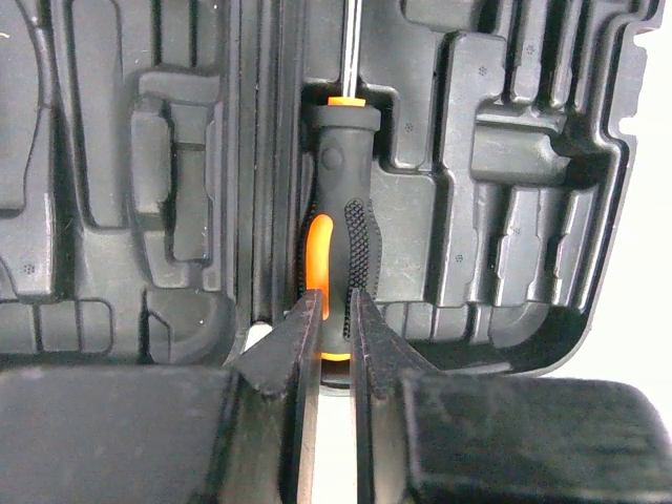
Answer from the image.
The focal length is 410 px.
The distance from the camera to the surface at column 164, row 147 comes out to 139 millimeters.
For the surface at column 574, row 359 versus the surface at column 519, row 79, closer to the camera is the surface at column 519, row 79.
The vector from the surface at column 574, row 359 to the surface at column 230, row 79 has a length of 210 millimeters.
